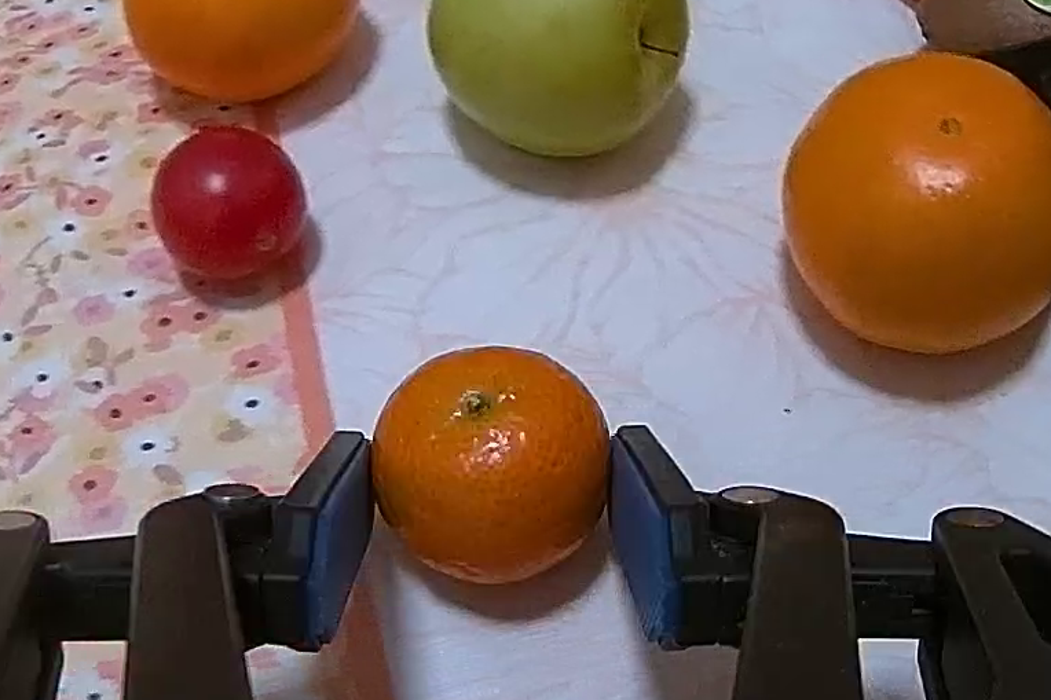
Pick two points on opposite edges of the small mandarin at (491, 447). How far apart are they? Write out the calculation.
Real span ~ 3.5 cm
Edges: (491, 347), (491, 585)
Span in pixels = 585 - 347 = 238 px
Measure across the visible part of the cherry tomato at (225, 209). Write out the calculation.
Real span ~ 3.1 cm
Edges: (162, 246), (296, 169)
Span in pixels = sqrt((296 - 162)**2 + (246 - 169)**2) = 155 px
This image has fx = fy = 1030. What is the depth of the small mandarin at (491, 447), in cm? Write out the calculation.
Distance from the camera = focal length * real span / span in pixels = 1030 * 3.5 / 238 = 15.1 cm
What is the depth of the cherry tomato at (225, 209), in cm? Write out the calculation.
Distance from the camera = focal length * real span / span in pixels = 1030 * 3.1 / 155 = 20.6 cm
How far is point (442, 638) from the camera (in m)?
0.158
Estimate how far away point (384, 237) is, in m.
0.216
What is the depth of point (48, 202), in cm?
22.5
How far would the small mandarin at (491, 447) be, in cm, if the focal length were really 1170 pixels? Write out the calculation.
Distance from the camera = focal length * real span / span in pixels = 1170 * 3.5 / 238 = 17.2 cm
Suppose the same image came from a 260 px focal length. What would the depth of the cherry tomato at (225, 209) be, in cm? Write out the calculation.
Distance from the camera = focal length * real span / span in pixels = 260 * 3.1 / 155 = 5.2 cm
